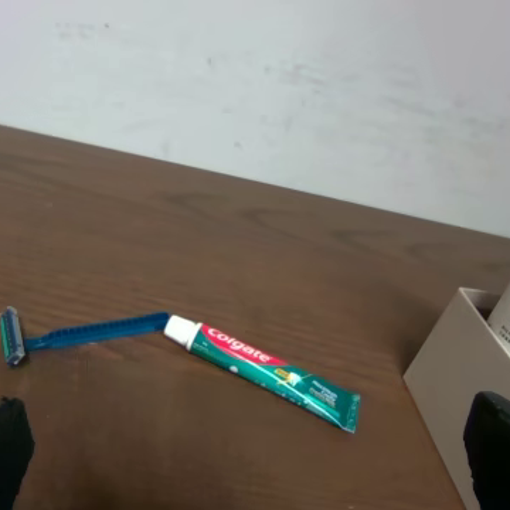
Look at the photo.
1. L/R offset to the tube at 333,403 from the tips in centimetres?
right 6.6
2. L/R offset to the razor from the tips in centimetres?
left 10.4
3. What's the distance to the razor from the camera position in centimetres? Digits only.
31.9
4. The tube at 333,403 — how far ahead of the fingertips along the approach axis in centimetres? Digits only.
16.7
